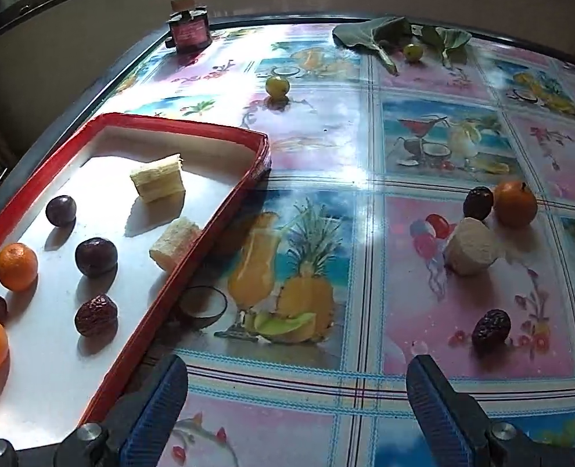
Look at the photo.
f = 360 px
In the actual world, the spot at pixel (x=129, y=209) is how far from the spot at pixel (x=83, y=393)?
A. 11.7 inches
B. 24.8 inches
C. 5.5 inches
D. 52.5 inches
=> C. 5.5 inches
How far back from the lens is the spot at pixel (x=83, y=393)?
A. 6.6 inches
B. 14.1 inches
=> A. 6.6 inches
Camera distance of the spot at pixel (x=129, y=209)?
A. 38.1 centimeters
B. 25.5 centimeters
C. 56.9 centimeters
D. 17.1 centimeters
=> B. 25.5 centimeters
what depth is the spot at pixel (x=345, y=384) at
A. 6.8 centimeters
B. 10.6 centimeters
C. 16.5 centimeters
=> C. 16.5 centimeters
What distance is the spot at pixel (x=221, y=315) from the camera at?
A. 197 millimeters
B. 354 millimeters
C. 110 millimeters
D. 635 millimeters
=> A. 197 millimeters
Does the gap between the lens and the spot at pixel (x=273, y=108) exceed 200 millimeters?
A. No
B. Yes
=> B. Yes
